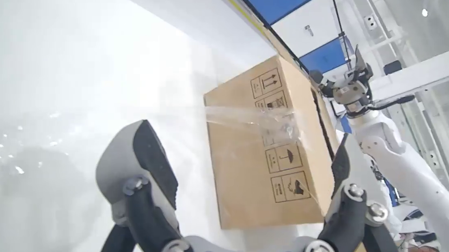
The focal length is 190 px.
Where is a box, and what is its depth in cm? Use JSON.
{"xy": [273, 143], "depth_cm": 26.4}
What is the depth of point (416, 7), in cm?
515.3
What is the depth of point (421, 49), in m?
5.277
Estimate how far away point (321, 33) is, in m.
3.566
